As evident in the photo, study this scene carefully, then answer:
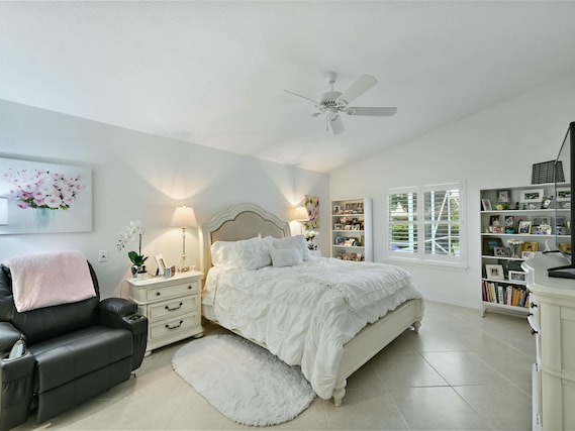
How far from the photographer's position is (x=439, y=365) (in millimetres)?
2529

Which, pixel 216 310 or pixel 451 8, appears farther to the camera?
pixel 216 310

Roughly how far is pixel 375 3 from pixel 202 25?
128 cm

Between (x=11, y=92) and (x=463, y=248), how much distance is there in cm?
582

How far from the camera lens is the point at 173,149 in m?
3.61

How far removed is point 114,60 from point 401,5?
2277mm

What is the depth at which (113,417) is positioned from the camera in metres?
2.00

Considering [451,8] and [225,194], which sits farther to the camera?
[225,194]

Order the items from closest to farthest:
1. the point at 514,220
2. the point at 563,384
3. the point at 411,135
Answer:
the point at 563,384, the point at 514,220, the point at 411,135

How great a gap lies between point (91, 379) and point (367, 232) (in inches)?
177

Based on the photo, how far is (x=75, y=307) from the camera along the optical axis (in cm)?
250

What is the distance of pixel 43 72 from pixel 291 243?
10.3 feet

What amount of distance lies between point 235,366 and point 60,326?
1.58 metres

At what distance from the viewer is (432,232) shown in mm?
4511

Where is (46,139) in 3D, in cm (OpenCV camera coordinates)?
(-238, -75, 272)

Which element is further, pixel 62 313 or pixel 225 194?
pixel 225 194

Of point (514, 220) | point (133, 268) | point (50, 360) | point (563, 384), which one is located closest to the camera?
point (563, 384)

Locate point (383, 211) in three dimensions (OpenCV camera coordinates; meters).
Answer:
(1.94, -0.08, 5.14)

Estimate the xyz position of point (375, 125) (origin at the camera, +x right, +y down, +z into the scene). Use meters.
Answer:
(1.36, -1.39, 3.96)

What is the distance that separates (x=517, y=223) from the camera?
12.2ft

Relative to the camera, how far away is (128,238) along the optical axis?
315cm

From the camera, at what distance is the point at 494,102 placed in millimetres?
3771

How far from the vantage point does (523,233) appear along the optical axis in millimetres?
3523
